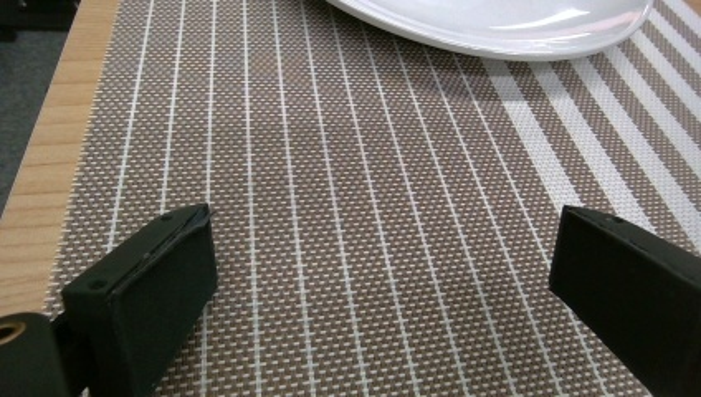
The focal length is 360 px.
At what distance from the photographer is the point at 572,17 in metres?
0.176

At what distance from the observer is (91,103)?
12.2 cm

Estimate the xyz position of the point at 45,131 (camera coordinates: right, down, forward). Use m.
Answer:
(-0.098, -0.022, 0.115)

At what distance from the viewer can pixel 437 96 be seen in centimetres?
14.4

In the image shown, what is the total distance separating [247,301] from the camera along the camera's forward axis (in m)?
0.095

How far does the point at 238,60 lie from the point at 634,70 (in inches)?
7.17

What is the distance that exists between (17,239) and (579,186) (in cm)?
17.7

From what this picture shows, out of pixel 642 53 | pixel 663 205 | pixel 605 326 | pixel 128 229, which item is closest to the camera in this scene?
pixel 605 326

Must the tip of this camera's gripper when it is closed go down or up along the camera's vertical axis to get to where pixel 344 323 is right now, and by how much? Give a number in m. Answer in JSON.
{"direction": "down", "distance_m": 0.026}

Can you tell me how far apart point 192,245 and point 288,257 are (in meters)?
0.033

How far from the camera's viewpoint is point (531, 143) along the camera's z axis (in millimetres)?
137

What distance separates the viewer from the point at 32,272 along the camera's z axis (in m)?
0.093

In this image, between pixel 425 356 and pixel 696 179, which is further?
pixel 696 179

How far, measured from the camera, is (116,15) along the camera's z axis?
145 millimetres

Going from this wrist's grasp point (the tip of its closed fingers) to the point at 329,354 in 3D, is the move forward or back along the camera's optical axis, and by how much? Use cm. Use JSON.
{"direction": "back", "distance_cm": 2.3}

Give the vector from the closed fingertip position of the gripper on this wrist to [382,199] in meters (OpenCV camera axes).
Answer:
(0.001, -0.007, 0.003)

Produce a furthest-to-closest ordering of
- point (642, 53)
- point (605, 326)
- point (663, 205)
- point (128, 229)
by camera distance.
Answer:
point (642, 53)
point (663, 205)
point (128, 229)
point (605, 326)

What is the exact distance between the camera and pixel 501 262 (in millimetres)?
110

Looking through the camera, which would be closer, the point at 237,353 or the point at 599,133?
the point at 237,353

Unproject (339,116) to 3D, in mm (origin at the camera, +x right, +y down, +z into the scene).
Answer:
(-4, -30, 132)

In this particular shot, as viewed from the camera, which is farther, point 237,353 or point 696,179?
point 696,179

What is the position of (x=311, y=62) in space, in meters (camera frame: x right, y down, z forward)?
(-0.016, -0.055, 0.145)

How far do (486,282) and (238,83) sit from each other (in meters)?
0.110

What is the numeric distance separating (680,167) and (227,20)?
0.193 metres

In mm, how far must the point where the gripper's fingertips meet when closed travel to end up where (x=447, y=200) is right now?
24

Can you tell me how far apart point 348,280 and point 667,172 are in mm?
133

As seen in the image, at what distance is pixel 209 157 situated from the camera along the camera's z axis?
4.58 inches
